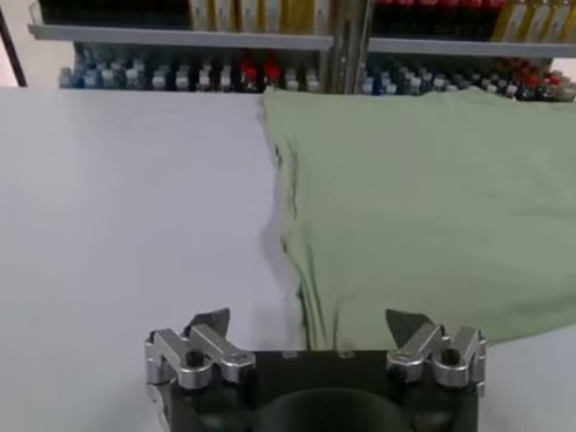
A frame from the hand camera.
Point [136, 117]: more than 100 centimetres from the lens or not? Nope.
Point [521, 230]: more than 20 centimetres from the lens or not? Yep.
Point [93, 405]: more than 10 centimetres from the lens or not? Yep.
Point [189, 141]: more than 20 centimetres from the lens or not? Yep.
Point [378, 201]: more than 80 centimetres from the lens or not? Nope.
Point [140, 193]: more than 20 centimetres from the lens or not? Yep.
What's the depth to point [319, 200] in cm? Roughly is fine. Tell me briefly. Its depth is about 38 centimetres.
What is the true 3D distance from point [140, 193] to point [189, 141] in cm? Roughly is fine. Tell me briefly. Just about 11 centimetres.
